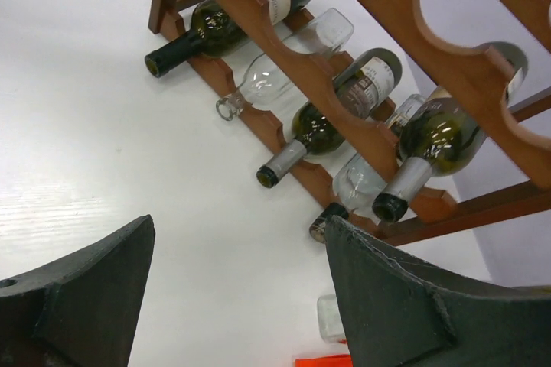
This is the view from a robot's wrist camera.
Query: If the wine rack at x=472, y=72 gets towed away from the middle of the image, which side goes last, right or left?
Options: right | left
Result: left
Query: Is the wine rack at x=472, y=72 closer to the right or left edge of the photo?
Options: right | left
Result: right
